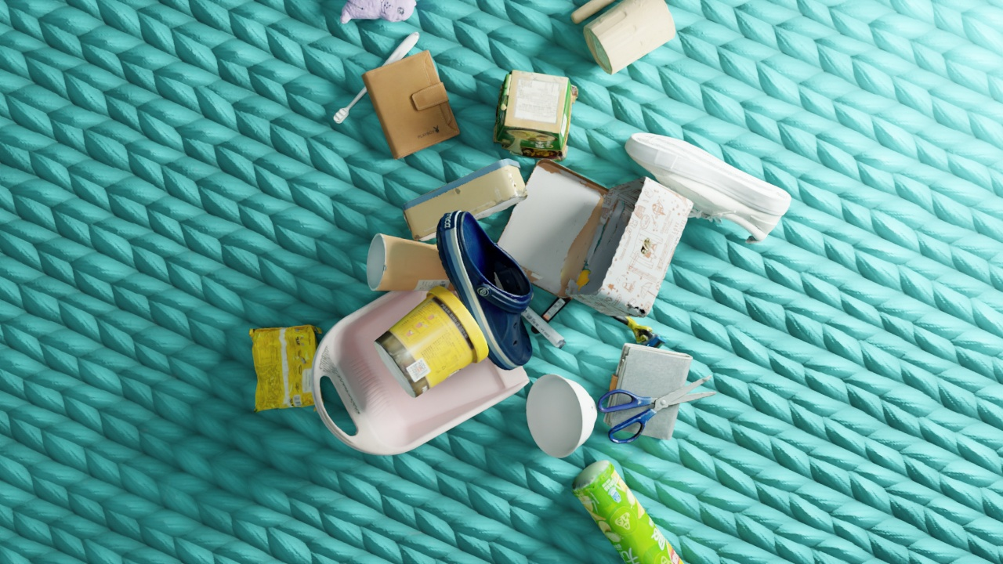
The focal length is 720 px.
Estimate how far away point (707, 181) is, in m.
0.990
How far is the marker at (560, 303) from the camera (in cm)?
106.7
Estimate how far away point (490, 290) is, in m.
0.927
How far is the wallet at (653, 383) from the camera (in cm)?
105.4
